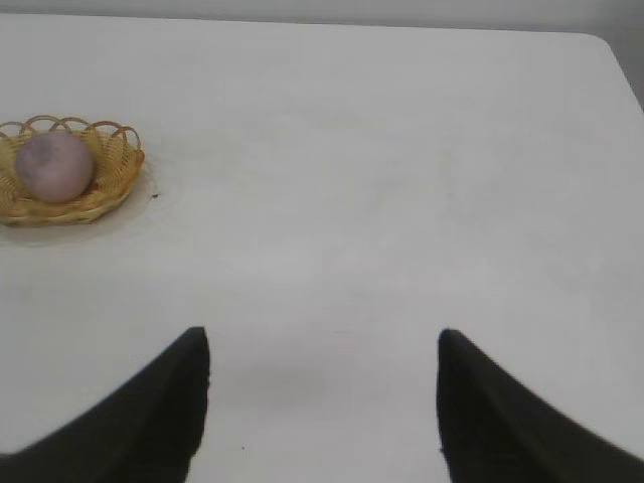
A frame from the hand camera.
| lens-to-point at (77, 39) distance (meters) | 0.645 |
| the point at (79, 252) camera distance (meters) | 0.431 |
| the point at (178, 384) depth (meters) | 0.097 |
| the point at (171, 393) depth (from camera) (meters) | 0.094 |
